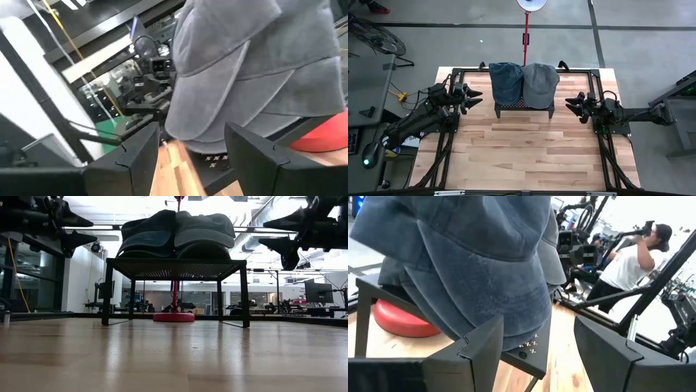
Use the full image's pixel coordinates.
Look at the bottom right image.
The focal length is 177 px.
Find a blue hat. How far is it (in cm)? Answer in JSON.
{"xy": [478, 267], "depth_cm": 16.9}
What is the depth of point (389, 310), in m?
0.35
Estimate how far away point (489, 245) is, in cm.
16.6
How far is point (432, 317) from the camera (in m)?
0.18
